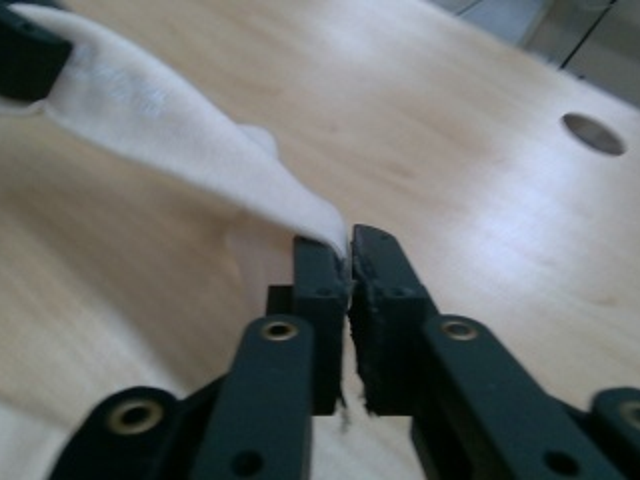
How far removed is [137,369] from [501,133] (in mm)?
265

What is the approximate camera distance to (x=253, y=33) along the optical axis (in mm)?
302

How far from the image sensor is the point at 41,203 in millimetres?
172

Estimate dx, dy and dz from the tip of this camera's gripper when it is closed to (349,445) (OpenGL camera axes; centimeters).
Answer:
(0.4, -6.1, -3.0)

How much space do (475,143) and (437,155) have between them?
0.037m

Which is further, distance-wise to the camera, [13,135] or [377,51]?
[377,51]

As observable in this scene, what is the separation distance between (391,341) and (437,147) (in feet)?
0.693

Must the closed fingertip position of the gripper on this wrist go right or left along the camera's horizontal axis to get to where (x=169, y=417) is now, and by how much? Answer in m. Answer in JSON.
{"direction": "left", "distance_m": 0.025}

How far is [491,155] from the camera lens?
275 millimetres

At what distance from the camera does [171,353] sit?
147mm

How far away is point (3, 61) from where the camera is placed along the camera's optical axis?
9.0 centimetres

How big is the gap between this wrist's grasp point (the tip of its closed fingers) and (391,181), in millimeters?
131

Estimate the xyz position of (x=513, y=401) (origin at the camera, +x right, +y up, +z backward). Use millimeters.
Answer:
(24, -20, -55)

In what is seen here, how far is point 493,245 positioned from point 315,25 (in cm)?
22.1

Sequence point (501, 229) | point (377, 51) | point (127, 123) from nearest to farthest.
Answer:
1. point (127, 123)
2. point (501, 229)
3. point (377, 51)

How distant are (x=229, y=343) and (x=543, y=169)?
22.9 centimetres

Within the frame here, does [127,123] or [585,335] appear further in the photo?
[585,335]

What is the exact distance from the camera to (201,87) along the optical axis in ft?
0.810

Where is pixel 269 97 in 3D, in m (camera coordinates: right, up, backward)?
(-0.030, 0.085, -0.256)

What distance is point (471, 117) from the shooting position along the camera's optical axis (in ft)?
0.980

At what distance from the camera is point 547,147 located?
0.299 m

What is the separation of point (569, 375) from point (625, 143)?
0.233 meters

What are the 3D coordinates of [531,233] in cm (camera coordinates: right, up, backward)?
(11.3, 0.4, -23.5)

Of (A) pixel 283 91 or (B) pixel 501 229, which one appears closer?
(B) pixel 501 229

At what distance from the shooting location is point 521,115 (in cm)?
32.0

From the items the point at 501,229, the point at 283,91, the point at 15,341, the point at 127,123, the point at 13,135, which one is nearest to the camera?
the point at 127,123

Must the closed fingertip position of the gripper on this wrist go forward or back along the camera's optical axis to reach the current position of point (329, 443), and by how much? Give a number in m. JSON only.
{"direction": "forward", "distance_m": 0.028}
